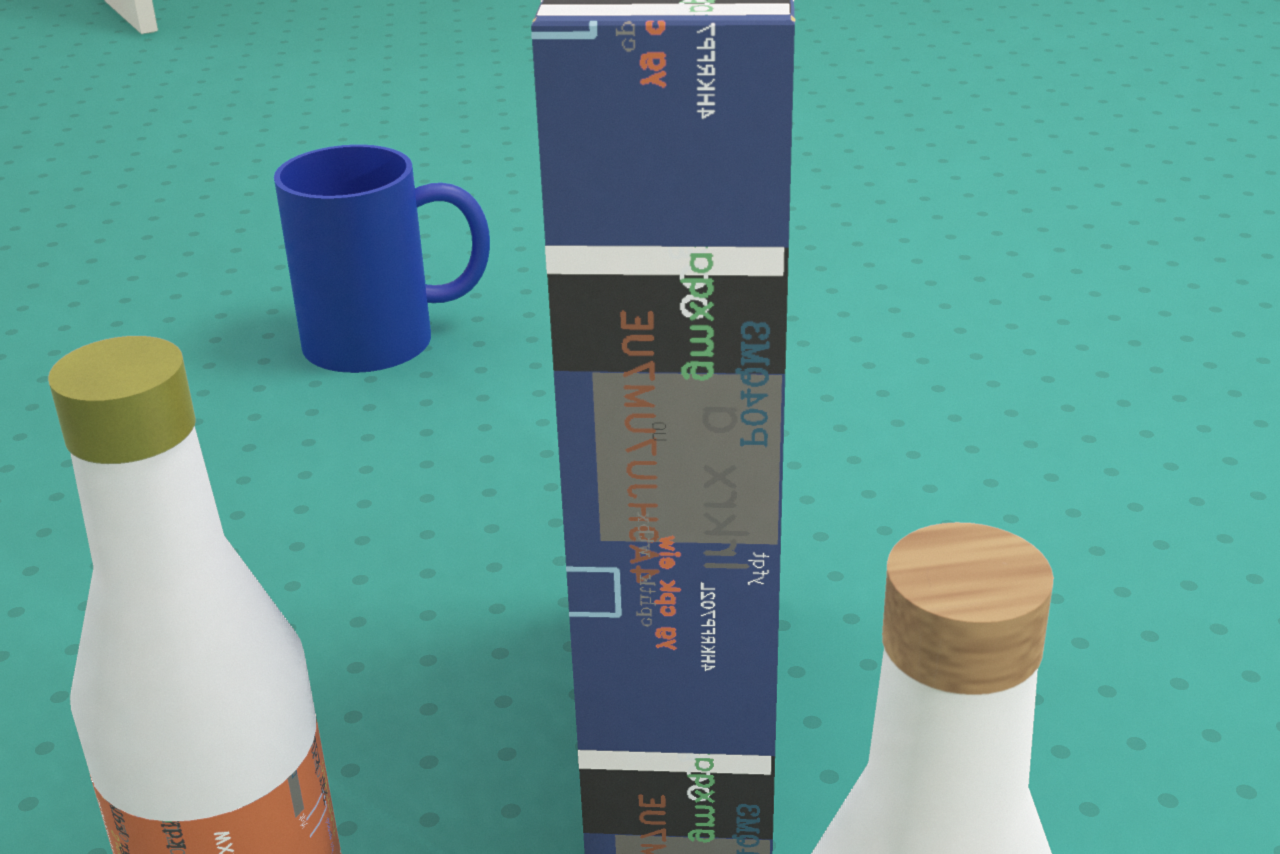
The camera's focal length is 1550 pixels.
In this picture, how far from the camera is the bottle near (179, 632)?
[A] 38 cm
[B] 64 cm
[A] 38 cm
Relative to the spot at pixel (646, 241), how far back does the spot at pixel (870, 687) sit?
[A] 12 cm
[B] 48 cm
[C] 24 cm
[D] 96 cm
[C] 24 cm
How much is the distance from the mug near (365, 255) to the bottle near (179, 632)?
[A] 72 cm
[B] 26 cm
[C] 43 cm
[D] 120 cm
[C] 43 cm
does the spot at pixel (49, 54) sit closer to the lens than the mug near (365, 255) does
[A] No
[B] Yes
[A] No
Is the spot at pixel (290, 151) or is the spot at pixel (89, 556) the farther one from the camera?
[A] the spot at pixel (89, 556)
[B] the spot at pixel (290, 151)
[B] the spot at pixel (290, 151)
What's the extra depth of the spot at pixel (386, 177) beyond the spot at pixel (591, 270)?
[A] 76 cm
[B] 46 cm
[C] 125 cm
[B] 46 cm
